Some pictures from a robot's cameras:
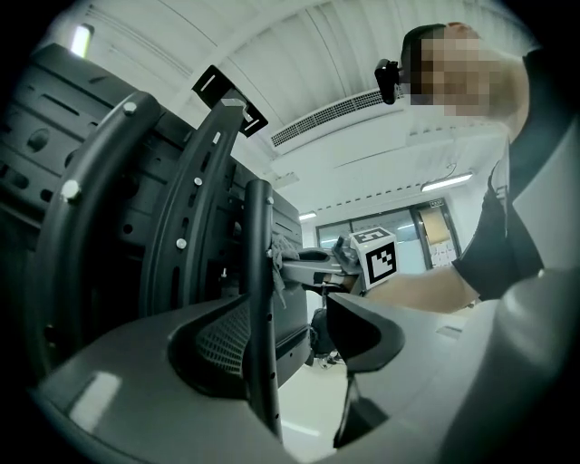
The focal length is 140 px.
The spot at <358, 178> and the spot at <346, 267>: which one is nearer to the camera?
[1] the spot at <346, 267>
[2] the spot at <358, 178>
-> [1]
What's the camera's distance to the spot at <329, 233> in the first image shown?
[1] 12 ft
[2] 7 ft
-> [1]
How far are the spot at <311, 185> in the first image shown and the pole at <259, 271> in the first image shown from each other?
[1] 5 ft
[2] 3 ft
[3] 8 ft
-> [3]
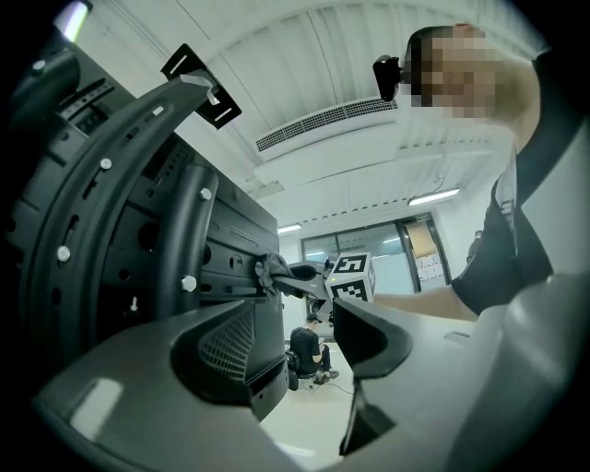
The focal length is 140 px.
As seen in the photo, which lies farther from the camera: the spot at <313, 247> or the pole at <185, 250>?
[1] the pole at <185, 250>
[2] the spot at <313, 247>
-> [2]
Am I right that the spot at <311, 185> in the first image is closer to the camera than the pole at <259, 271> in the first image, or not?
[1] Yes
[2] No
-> [2]
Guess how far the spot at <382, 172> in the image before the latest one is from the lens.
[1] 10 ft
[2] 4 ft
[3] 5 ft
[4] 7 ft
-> [4]
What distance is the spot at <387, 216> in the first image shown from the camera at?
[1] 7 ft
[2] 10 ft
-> [2]
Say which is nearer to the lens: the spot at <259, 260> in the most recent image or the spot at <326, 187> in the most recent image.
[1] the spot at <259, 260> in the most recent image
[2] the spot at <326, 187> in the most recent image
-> [1]
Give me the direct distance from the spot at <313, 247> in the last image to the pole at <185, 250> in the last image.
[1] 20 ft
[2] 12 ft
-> [2]
